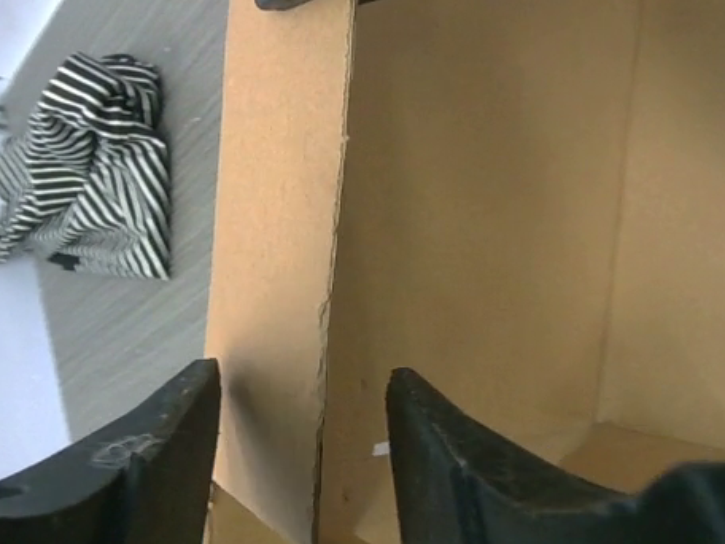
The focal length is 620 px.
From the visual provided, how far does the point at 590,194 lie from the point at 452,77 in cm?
8.6

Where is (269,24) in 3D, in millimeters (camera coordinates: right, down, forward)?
(-21, -55, 141)

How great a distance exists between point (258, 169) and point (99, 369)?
443mm

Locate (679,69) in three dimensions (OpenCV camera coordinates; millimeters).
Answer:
(123, -79, 256)

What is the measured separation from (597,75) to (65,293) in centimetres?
48.9

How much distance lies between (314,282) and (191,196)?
0.34 m

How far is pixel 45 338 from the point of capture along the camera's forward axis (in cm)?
63.4

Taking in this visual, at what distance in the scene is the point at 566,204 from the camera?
9.75 inches

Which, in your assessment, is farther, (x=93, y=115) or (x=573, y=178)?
(x=93, y=115)

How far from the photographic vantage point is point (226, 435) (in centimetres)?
14.9

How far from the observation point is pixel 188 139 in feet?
1.48

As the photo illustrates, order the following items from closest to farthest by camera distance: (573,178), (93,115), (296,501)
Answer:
(296,501) → (573,178) → (93,115)

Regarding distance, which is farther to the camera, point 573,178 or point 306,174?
point 573,178

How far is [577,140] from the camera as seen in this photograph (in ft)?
0.81

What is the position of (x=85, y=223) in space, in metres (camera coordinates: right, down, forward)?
(-0.221, -0.039, 0.480)

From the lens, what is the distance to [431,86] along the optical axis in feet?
0.65

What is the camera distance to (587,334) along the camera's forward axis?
0.26 meters

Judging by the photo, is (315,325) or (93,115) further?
(93,115)

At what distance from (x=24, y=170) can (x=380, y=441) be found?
19.74 inches

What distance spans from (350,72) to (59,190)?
469 mm

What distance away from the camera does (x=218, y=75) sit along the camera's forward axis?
1.420ft

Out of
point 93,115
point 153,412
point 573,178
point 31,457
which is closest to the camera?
point 153,412

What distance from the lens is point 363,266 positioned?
0.18 meters
